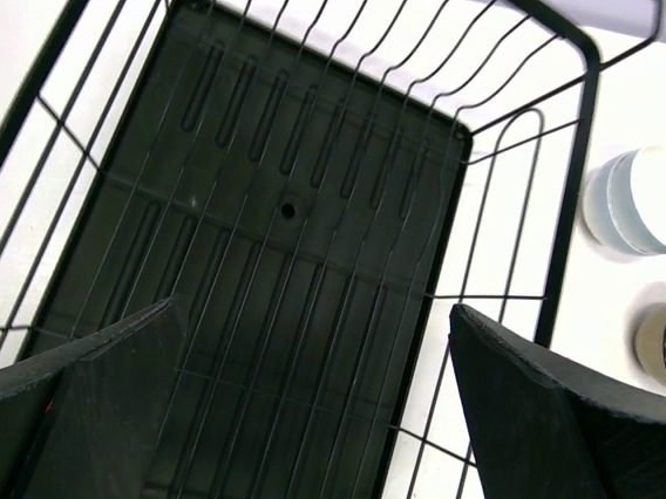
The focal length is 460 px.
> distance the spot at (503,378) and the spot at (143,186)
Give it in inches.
13.1 inches
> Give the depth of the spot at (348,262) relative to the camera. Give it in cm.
42.0 centimetres
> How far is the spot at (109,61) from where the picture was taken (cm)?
37.1 centimetres
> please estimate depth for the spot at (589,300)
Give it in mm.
536 millimetres
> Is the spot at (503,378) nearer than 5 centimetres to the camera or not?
No
